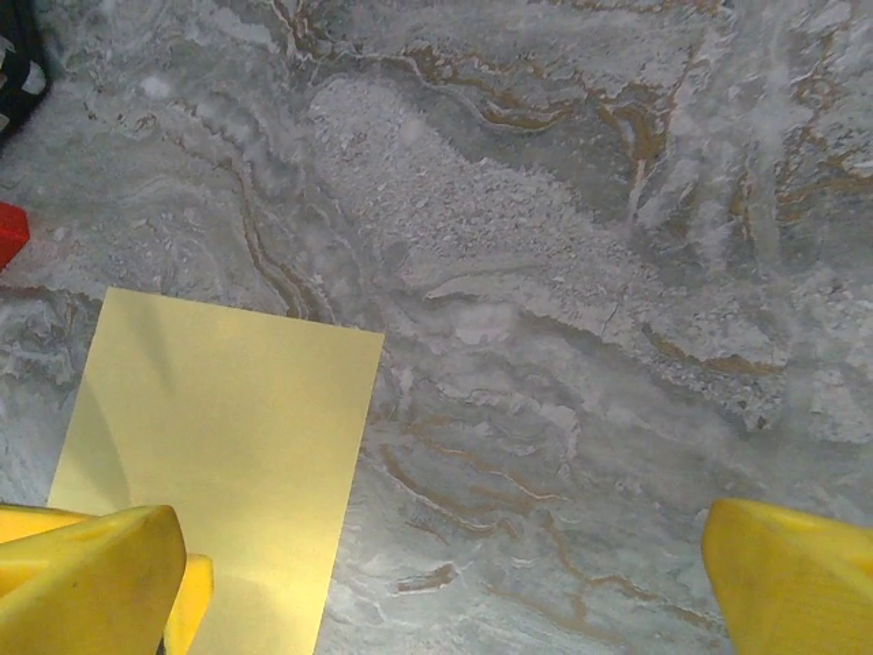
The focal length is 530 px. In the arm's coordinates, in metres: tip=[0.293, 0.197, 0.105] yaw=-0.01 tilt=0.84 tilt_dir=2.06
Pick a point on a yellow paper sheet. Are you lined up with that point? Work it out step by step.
Yellow paper sheet: pixel (223, 415)
Spot straight below the gripper: (574, 503)
Error right in the image ≈ -0.158 m
Error up in the image ≈ 0.038 m
Image right, in the arm's axes = (cos(yaw), sin(yaw)) = (cos(-0.01), sin(-0.01)) = (1.000, -0.010)
Image up, in the arm's axes = (-sin(yaw), cos(yaw)) = (0.010, 1.000)
Move = error right * image right + error up * image up = -0.158 * (1.000, -0.010) + 0.038 * (0.010, 1.000) = (-0.158, 0.040) m
Goal = tip + move = (0.293, 0.197) + (-0.158, 0.040) = (0.135, 0.237) m
Length of the move = sqrt((-0.158)^2 + 0.040^2) = 0.163 m
Lined up (within 0.02 m)? 0.163 >= 0.02, so no
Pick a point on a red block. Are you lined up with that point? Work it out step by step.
Red block: pixel (14, 219)
Spot straight below the gripper: (574, 503)
Error right in the image ≈ -0.357 m
Error up in the image ≈ 0.181 m
Image right, in the arm's axes = (cos(yaw), sin(yaw)) = (cos(-0.01), sin(-0.01)) = (1.000, -0.010)
Image up, in the arm's axes = (-sin(yaw), cos(yaw)) = (0.010, 1.000)
Move = error right * image right + error up * image up = -0.357 * (1.000, -0.010) + 0.181 * (0.010, 1.000) = (-0.355, 0.185) m
Goal = tip + move = (0.293, 0.197) + (-0.355, 0.185) = (-0.062, 0.382) m
Length of the move = sqrt((-0.355)^2 + 0.185^2) = 0.400 m
Lined up (within 0.02 m)? 0.400 >= 0.02, so no
